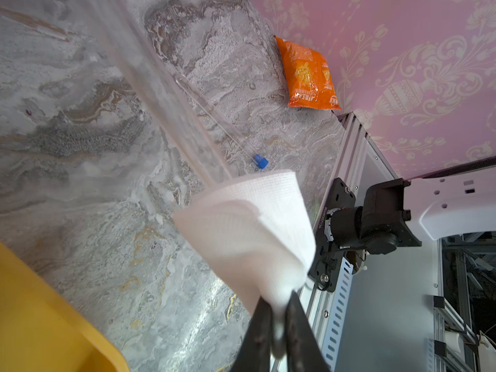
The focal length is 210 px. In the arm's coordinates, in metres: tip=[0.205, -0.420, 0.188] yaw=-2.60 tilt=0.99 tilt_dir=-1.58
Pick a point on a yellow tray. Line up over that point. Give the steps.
Yellow tray: at (38, 336)
Where the gripper would land: (177, 276)
Gap right in the picture ~ -0.094 m
Gap up in the picture ~ -0.034 m
Picture right, in the arm's axes = (cos(yaw), sin(yaw)) = (cos(-2.60), sin(-2.60)) = (-0.857, -0.516)
Picture up, in the arm's axes = (-sin(yaw), cos(yaw)) = (0.516, -0.857)
Move = gap right * picture right + gap up * picture up = -0.094 * (-0.857, -0.516) + (-0.034) * (0.516, -0.857) = (0.063, 0.078) m
Goal = tip + move = (0.205, -0.420) + (0.063, 0.078) = (0.268, -0.342) m
Length of the move = sqrt(0.063**2 + 0.078**2) = 0.100 m
Already lined up (within 0.02 m)? 0.100 >= 0.02, so no
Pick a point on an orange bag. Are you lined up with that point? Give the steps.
Orange bag: at (311, 90)
Where the gripper would land: (177, 276)
Gap right in the picture ~ 0.182 m
Gap up in the picture ~ 0.295 m
Picture right, in the arm's axes = (cos(yaw), sin(yaw)) = (cos(-2.60), sin(-2.60)) = (-0.857, -0.516)
Picture up, in the arm's axes = (-sin(yaw), cos(yaw)) = (0.516, -0.857)
Move = gap right * picture right + gap up * picture up = 0.182 * (-0.857, -0.516) + 0.295 * (0.516, -0.857) = (-0.004, -0.347) m
Goal = tip + move = (0.205, -0.420) + (-0.004, -0.347) = (0.201, -0.767) m
Length of the move = sqrt((-0.004)**2 + (-0.347)**2) = 0.347 m
Lined up (within 0.02 m)? 0.347 >= 0.02, so no
